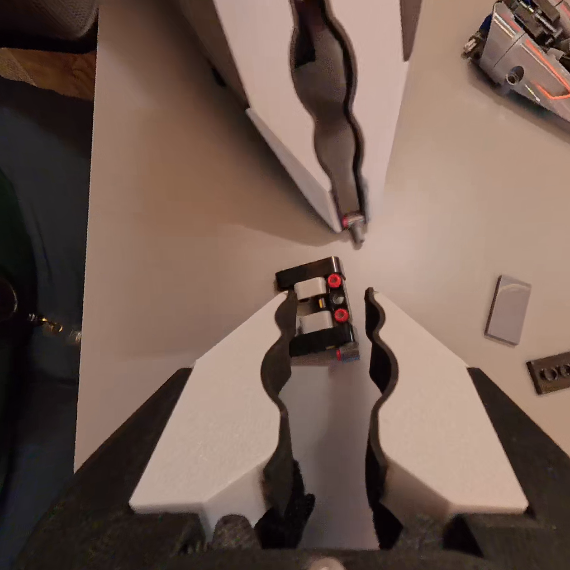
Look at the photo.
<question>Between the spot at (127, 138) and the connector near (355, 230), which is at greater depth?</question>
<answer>the spot at (127, 138)</answer>
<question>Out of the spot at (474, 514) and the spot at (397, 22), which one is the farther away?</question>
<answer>the spot at (397, 22)</answer>
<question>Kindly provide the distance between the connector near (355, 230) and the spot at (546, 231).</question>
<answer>10.1 centimetres</answer>
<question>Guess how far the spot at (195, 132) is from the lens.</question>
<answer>21.1 centimetres</answer>
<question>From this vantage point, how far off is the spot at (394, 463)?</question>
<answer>6.4 centimetres</answer>
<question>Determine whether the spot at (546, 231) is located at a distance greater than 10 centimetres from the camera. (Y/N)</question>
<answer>Y</answer>
